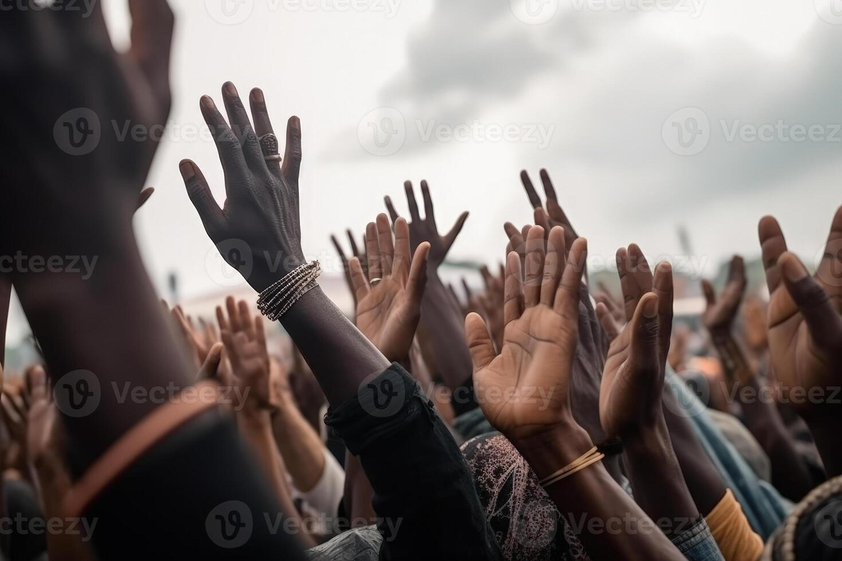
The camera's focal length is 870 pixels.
[request] What is the depth value of the beaded bracelet at (288,290)?
[reply] It's roughly 0.778 m from the lens.
[request] What is the direct line distance between the beaded bracelet at (288,290) and pixel (787,381)?
[reply] Best guess: 0.593 m.
[request] As seen in the photo, which lies farther from the camera: pixel (296,276) or pixel (38,238)?
[reply] It would be pixel (296,276).
[request] In this picture, how far from the camera is pixel (137,479)?
[reply] Looks like 0.556 m.
[request] Estimate the distance from the camera to pixel (787,381).
[reply] Looks like 1.001 m.
